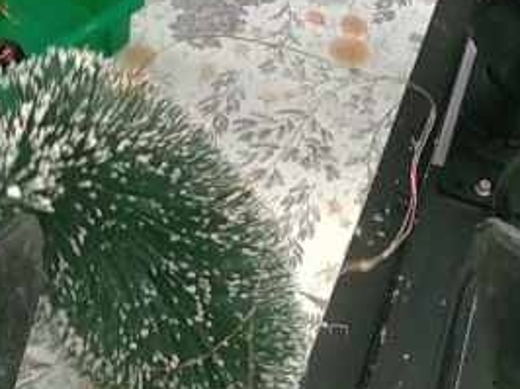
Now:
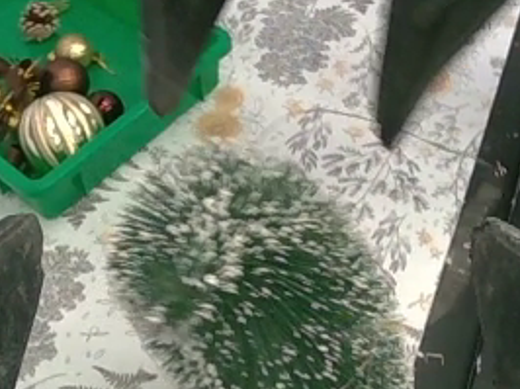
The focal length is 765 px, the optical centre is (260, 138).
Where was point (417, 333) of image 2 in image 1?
[322, 302]
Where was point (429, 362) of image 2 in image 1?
[333, 333]
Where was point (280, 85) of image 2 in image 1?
[194, 46]
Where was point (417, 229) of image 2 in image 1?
[327, 198]
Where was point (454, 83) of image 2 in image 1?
[373, 55]
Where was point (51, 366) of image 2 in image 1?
out of view
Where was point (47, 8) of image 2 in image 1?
out of view
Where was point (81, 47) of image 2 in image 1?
out of view
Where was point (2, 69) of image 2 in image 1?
out of view
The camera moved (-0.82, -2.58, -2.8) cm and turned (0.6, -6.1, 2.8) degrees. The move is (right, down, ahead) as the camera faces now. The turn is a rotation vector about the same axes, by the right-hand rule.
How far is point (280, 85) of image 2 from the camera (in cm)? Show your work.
Match in image 1: (194, 46)
Lens distortion: small
With the camera's turn undone = (194, 46) rotated by (-0.6, 6.1, -2.8) degrees = (271, 56)
Disparity in y = 56 − 85 = -29 px
Pixels from centre = 56 − 138 = -82 px
Depth = (focal length × move down − pixels from centre × move ahead) ÷ disparity = (765 × (-2.58) − (-82) × (-2.8)) ÷ (-29) = (-1973.7 − 229.6) ÷ (-29) = -2203.3 ÷ (-29) = 76.0 cm
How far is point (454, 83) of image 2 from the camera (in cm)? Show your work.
Match in image 1: (373, 55)
Lens distortion: small
With the camera's turn undone = (373, 55) rotated by (-0.6, 6.1, -2.8) degrees = (454, 54)
Disparity in y = 54 − 83 = -29 px
Pixels from centre = 54 − 138 = -84 px
Depth = (focal length × move down − pixels from centre × move ahead) ÷ disparity = (765 × (-2.58) − (-84) × (-2.8)) ÷ (-29) = (-1973.7 − 235.2) ÷ (-29) = -2208.9 ÷ (-29) = 76.2 cm
